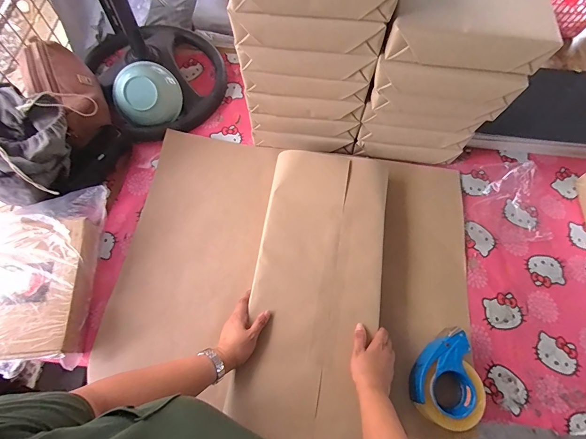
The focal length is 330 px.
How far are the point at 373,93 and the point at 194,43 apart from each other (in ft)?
2.015

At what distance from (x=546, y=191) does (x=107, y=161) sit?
1.074 metres

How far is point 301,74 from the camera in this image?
0.636 meters

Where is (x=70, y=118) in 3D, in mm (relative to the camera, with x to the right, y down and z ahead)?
(-475, -215, 693)

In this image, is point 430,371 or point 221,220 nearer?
point 430,371

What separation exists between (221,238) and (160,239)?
13.9 centimetres

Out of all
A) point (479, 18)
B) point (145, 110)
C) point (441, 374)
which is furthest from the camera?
point (145, 110)

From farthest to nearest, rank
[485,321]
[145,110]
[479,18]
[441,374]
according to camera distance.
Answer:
[145,110] > [485,321] > [441,374] > [479,18]

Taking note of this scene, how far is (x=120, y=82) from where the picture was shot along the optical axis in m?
0.796

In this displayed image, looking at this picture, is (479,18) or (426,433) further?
(426,433)

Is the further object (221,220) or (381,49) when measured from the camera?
(221,220)

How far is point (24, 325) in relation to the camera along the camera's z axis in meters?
0.578

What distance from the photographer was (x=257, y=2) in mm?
505

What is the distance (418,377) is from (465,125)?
1.730ft

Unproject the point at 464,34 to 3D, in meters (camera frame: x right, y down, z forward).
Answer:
(0.272, -0.293, 0.516)

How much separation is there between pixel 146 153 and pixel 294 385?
0.645 meters

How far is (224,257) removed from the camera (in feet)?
2.381

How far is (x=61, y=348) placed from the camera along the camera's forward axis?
1.916ft

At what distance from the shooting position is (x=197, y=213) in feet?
2.529

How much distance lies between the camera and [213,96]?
905 millimetres

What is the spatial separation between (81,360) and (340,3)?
78.5 cm

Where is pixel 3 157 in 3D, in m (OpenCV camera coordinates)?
(-0.544, -0.116, 0.611)

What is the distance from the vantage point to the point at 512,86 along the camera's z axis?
1.893 feet
